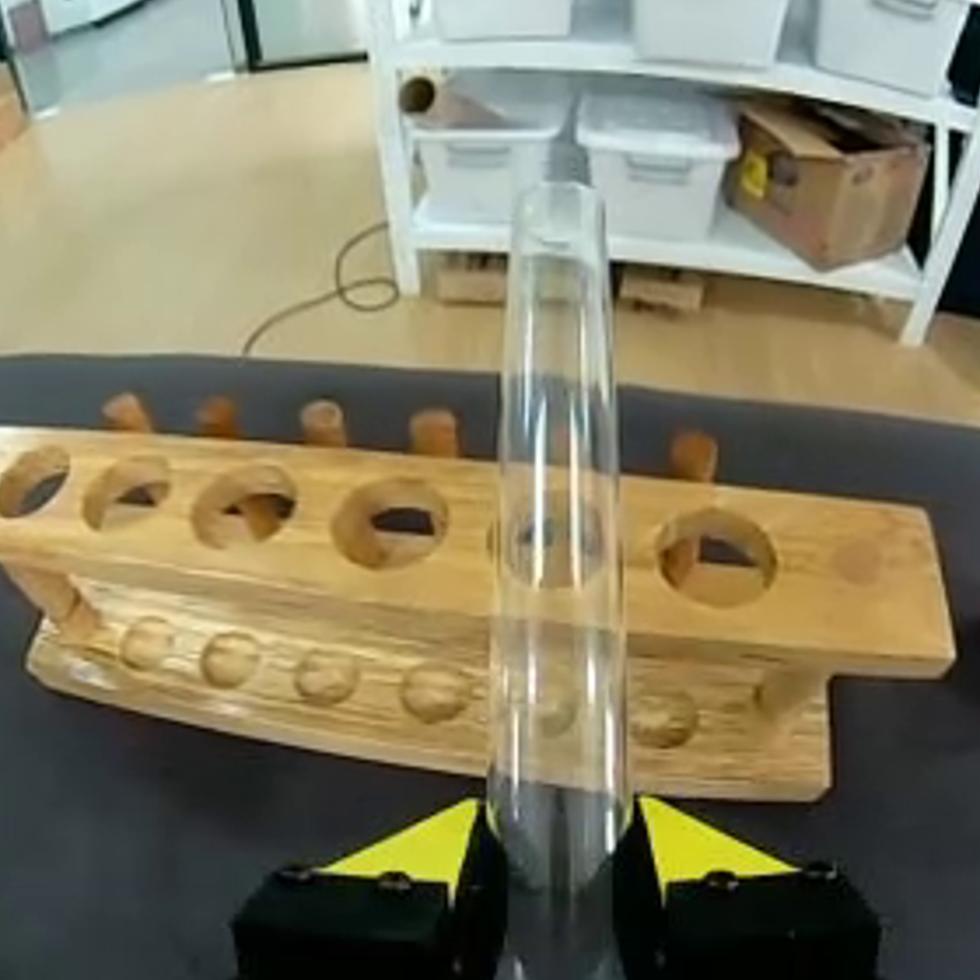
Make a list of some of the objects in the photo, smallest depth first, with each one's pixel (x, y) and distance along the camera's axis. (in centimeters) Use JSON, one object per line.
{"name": "white metal shelf", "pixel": [603, 43], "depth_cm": 107.8}
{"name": "cardboard box", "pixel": [834, 187], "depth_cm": 122.5}
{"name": "white plastic storage bin", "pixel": [659, 162], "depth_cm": 125.5}
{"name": "white plastic storage bin", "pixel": [474, 173], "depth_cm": 132.8}
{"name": "white metal shelf", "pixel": [733, 243], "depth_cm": 141.5}
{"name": "cardboard box", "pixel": [649, 288], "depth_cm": 151.0}
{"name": "cardboard box", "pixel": [456, 278], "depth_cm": 155.5}

